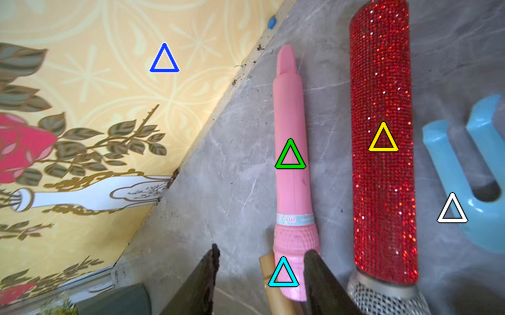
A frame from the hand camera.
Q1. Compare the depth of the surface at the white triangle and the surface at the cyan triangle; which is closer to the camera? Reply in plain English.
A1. The nearer one is the surface at the white triangle.

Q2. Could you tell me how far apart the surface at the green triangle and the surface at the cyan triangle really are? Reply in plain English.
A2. approx 4.0 inches

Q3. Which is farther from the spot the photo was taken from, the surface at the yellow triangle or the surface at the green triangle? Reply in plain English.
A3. The surface at the green triangle is further away.

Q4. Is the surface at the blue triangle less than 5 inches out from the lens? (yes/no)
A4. No.

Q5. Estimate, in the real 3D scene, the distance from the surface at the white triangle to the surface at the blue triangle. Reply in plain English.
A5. About 11.6 inches, straight-line.

